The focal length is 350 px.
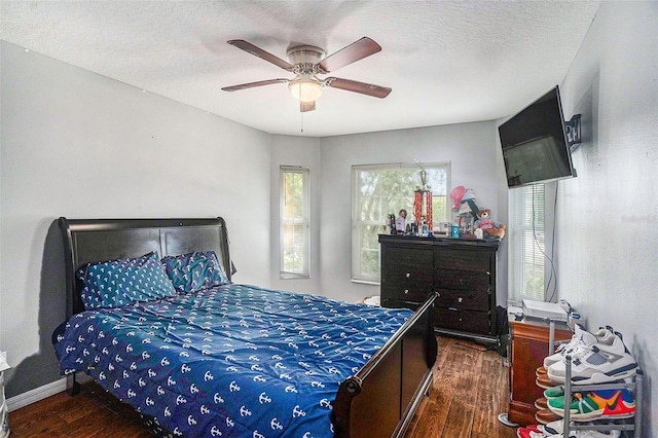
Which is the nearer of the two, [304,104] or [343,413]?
[343,413]

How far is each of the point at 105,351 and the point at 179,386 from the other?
0.79 meters

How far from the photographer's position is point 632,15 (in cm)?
146

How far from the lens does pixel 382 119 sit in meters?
4.27

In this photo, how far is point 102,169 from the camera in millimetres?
2982

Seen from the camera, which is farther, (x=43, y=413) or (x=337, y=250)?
(x=337, y=250)

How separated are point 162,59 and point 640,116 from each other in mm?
2905

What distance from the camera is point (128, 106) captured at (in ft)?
10.4

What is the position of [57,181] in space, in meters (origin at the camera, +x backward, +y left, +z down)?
(-2.68, 2.11, -0.29)

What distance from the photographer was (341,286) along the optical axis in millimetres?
5188

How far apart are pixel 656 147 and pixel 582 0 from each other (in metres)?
1.12

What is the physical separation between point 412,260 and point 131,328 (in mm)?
2960

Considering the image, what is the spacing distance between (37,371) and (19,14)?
244 centimetres

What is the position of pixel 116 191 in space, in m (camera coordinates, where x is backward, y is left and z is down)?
(-3.10, 1.90, -0.24)

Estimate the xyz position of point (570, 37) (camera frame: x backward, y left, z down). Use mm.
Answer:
(-2260, -1575, -1186)

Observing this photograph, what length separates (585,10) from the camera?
1952mm

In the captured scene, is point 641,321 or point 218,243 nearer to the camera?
point 641,321

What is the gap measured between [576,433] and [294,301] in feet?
6.70

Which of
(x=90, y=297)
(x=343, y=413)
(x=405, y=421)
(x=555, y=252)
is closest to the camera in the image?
(x=343, y=413)

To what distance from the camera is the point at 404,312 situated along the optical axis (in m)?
2.65

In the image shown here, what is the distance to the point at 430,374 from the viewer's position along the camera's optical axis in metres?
2.74

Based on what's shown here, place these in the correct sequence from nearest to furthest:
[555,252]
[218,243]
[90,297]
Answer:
1. [90,297]
2. [555,252]
3. [218,243]

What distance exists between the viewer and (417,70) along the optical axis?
2779 mm
